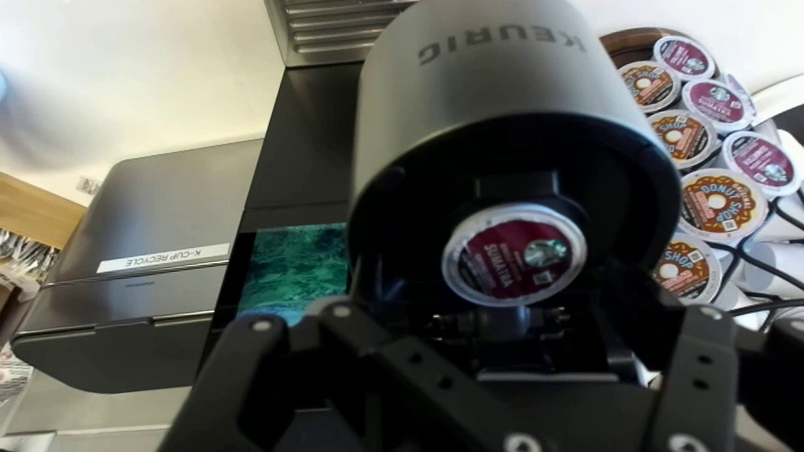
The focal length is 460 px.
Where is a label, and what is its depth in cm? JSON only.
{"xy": [517, 255], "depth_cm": 16.0}
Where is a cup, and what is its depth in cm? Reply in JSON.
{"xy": [780, 255], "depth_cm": 32.5}
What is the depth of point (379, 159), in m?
0.146
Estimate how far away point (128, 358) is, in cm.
39.4
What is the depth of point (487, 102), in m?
0.133
